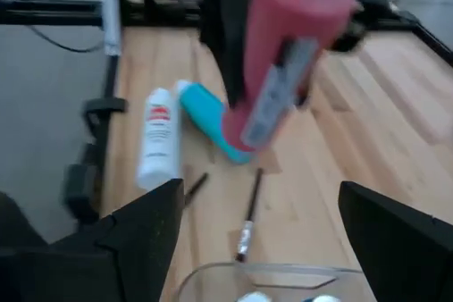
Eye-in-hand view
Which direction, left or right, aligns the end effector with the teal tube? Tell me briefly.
That's left.

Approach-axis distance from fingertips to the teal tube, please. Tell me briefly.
Estimated 0.311 metres.

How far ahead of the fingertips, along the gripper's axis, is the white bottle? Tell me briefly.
Approx. 0.213 metres.

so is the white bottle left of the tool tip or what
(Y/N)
Y

